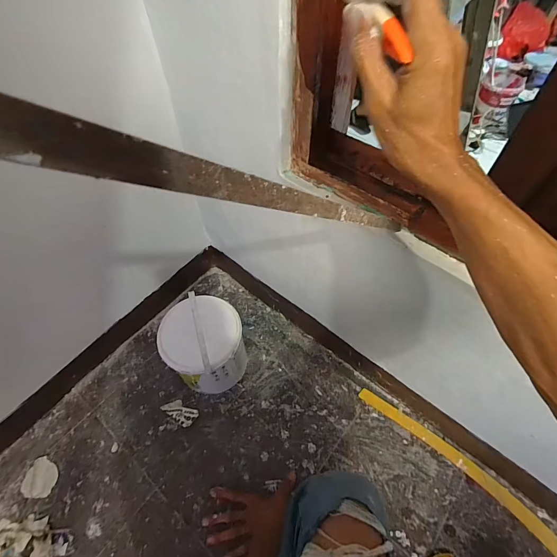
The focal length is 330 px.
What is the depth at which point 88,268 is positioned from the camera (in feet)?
2.29

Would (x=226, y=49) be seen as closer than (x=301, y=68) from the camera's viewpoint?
No

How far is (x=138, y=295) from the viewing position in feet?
2.78

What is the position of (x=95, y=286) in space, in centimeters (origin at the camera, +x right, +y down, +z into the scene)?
(-40.9, 1.7, 73.5)

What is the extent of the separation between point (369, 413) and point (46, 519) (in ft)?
2.37

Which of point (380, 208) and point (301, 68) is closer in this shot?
point (301, 68)

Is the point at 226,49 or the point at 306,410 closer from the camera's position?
the point at 226,49

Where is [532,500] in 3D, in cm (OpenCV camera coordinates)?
(53.0, 46.3, 68.5)

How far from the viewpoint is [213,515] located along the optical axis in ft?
2.21

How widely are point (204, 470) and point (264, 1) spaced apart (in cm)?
83.1

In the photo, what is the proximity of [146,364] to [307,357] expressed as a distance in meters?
0.42

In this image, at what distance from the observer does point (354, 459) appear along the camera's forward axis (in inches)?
28.90

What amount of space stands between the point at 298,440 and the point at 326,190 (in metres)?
0.56

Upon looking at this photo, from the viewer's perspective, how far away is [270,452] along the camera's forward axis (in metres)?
0.74

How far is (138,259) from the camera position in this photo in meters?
0.81

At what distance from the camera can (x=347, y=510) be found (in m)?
0.44

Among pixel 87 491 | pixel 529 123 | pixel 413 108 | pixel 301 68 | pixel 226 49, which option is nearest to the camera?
pixel 413 108

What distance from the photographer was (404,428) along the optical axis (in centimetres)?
77.0

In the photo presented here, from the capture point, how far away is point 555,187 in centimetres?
58.5

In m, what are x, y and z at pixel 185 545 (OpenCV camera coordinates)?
(-0.184, 0.526, 0.648)

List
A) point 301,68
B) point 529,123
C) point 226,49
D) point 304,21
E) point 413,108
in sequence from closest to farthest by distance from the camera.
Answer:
point 413,108 → point 304,21 → point 301,68 → point 226,49 → point 529,123

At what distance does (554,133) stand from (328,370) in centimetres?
66.0

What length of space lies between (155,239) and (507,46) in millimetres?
2312
